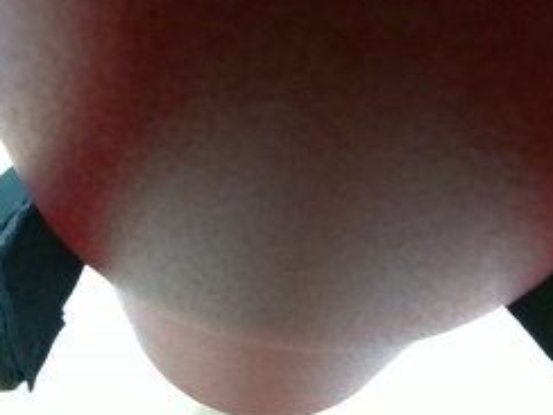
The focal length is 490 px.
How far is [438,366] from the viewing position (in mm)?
187

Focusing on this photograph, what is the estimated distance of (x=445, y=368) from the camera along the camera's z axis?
187 millimetres

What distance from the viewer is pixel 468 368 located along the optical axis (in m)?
0.188

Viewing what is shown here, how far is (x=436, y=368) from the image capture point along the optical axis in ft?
0.610

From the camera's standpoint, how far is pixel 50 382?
6.43 inches

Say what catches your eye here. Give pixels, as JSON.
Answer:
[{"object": "red wall", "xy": [300, 139]}]
